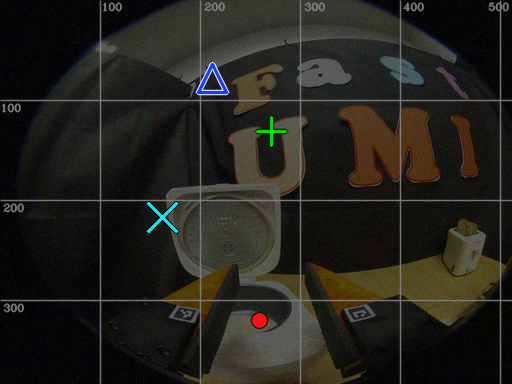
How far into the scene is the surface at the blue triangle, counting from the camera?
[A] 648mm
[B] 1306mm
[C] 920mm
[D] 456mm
C
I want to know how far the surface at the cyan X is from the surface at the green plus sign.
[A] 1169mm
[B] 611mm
B
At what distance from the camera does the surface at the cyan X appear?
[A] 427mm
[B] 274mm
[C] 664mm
C
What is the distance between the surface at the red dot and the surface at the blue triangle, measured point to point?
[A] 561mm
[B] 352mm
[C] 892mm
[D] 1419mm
D
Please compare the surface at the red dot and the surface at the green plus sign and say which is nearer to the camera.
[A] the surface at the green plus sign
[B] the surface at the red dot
B
